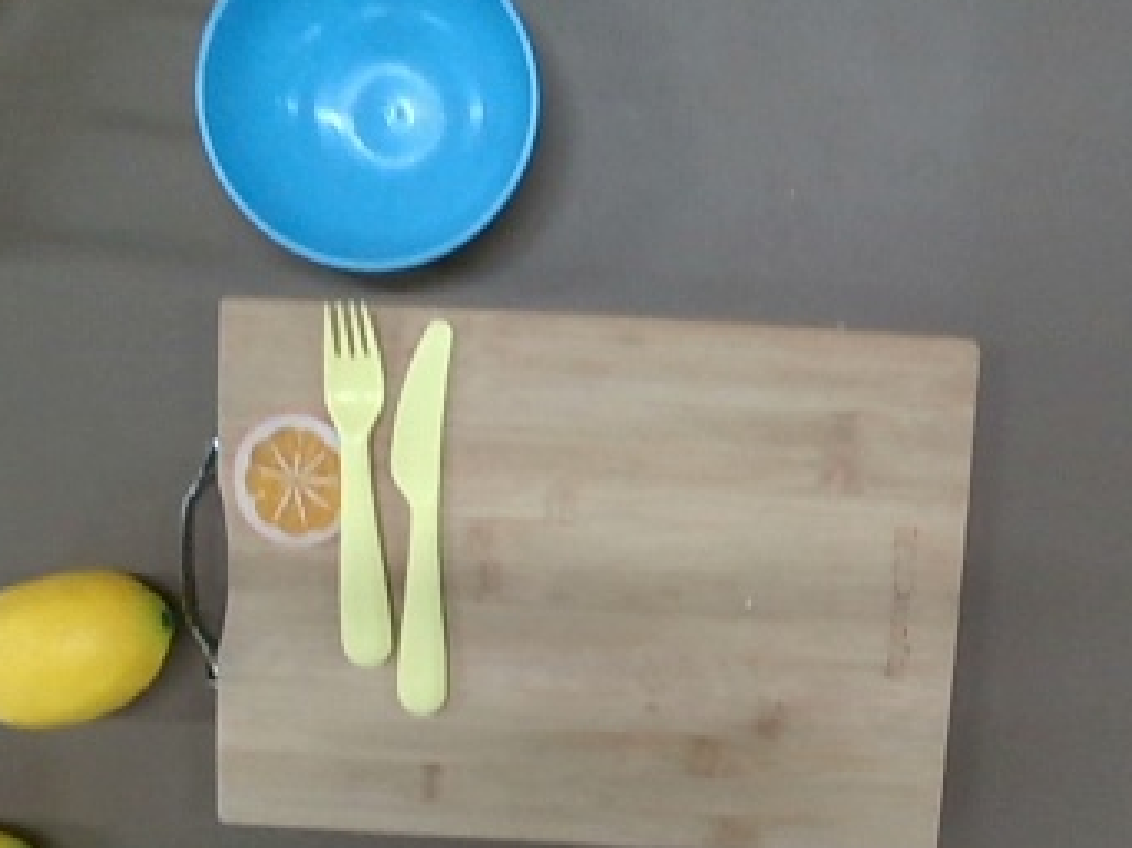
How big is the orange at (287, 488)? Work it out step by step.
Actual span ≈ 5.5 cm
Edge pixels: (287, 415), (287, 541)
Apparent span = 541 - 415 = 126 px
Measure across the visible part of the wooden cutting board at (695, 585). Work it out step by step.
Actual span ≈ 32.3 cm
Edge pixels: (228, 561), (959, 599)
Apparent span = √((959 - 228)² + (599 - 561)²) = 732 px
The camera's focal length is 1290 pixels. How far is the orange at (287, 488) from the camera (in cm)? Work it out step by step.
Depth = focal length × actual span / apparent span = 1290 × 5.5 / 126 = 56.3 cm
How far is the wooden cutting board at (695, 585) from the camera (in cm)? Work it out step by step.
Depth = focal length × actual span / apparent span = 1290 × 32.3 / 732 = 56.9 cm
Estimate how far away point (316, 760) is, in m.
0.58
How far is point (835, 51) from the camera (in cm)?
55.4
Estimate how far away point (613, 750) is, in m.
0.58
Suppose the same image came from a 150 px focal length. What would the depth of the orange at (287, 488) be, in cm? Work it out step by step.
Depth = focal length × actual span / apparent span = 150 × 5.5 / 126 = 6.5 cm
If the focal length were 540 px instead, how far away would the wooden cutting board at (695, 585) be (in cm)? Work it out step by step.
Depth = focal length × actual span / apparent span = 540 × 32.3 / 732 = 23.8 cm
